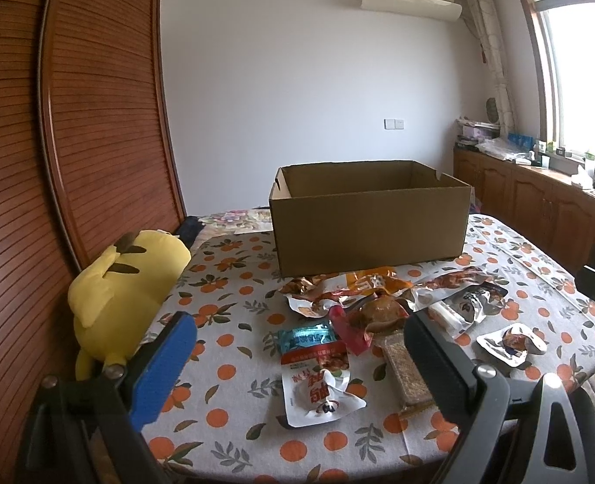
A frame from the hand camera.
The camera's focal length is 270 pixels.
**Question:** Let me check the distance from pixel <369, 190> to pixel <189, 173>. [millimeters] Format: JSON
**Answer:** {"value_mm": 1960}

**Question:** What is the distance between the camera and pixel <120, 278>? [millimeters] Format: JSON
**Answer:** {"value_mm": 527}

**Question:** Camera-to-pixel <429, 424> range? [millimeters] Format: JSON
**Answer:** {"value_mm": 165}

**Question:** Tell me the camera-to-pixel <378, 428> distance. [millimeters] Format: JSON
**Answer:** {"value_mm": 173}

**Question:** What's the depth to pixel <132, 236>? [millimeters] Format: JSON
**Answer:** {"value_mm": 610}

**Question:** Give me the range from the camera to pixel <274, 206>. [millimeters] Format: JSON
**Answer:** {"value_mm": 347}

